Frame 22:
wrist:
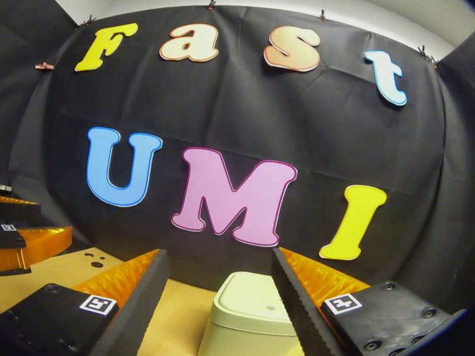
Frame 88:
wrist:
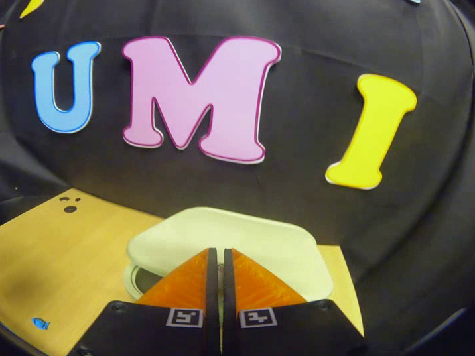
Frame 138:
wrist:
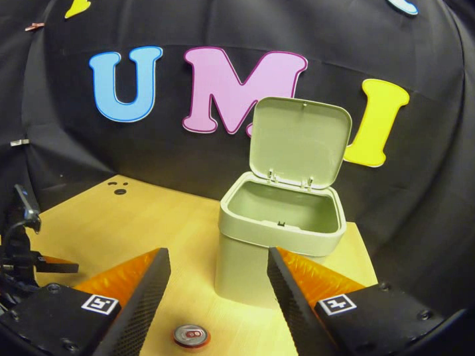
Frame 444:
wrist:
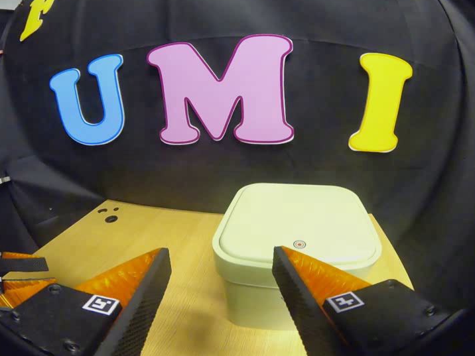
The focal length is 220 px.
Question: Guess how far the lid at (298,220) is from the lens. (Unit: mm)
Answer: 257 millimeters

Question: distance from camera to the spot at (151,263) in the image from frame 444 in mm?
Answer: 116 millimeters

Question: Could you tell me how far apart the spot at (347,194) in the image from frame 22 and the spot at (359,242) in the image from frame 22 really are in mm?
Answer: 207 millimeters

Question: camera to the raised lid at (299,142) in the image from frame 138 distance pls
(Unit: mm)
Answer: 402 millimeters

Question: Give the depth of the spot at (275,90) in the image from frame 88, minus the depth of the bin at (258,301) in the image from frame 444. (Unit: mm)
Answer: 144 millimeters

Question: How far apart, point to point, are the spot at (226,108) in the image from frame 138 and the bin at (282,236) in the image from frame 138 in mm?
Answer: 448 millimeters

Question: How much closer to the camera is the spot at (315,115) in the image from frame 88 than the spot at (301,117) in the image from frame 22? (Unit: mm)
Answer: 210 millimeters

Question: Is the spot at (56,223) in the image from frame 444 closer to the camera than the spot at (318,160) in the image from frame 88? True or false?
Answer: False

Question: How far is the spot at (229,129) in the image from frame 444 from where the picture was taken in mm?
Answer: 504 millimeters

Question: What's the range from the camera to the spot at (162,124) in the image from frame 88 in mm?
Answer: 439 millimeters

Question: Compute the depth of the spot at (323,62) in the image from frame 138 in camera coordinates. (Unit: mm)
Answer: 452 millimeters

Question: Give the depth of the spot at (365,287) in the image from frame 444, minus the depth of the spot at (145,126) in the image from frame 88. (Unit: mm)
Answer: -371 millimeters

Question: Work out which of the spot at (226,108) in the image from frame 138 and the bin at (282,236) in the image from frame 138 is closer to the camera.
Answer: The bin at (282,236) in the image from frame 138

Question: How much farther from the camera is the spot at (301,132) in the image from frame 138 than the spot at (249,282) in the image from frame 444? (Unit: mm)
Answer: 183 millimeters

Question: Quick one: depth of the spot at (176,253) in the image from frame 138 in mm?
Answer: 543 millimeters

